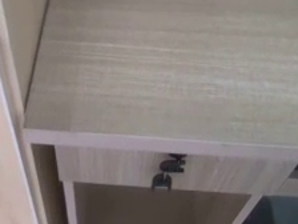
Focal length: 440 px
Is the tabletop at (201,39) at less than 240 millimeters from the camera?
No.
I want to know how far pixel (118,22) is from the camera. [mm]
536 millimeters.
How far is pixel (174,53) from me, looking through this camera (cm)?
51.6 centimeters.
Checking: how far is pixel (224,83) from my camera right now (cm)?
49.8 centimeters.
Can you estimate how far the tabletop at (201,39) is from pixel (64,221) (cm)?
47.7 centimeters.
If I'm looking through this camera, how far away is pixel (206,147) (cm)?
45.6 centimeters.
